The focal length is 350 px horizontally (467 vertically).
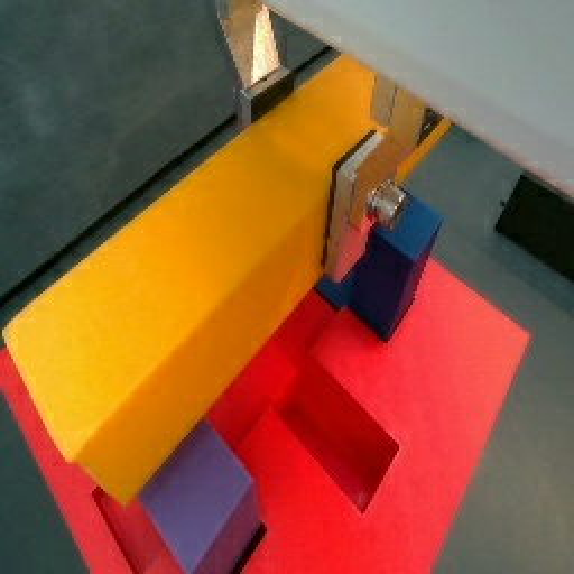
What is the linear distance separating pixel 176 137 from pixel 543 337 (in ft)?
1.174

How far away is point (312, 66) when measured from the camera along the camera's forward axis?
460 millimetres

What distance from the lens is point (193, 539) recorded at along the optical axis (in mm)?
114

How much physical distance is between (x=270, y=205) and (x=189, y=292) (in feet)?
0.109

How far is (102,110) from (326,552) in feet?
1.075

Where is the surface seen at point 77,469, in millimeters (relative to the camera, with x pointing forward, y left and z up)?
(178, 104, -69)

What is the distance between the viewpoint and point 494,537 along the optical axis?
0.210 meters

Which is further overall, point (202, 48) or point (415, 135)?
point (202, 48)

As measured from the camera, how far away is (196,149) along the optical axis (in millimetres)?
383

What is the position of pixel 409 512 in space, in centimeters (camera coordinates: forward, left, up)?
(16.8, -6.2, -8.1)

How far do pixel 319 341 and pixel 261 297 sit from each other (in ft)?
0.344

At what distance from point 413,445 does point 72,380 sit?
161mm

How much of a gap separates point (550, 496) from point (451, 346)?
101 mm

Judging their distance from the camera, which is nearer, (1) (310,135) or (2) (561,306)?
(1) (310,135)

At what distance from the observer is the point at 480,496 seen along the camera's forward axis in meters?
0.220

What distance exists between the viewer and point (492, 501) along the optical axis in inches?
8.62

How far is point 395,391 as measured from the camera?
196 millimetres

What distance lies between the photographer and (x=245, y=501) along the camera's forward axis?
0.409ft

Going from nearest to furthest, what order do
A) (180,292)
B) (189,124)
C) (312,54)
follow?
(180,292), (189,124), (312,54)

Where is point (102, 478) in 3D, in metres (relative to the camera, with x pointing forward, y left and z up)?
(0.089, 0.046, -0.036)

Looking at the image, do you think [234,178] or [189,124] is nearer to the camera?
[234,178]

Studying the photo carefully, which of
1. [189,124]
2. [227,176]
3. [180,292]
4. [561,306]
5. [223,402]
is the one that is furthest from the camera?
[189,124]

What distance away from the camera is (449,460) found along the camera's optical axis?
0.585 ft
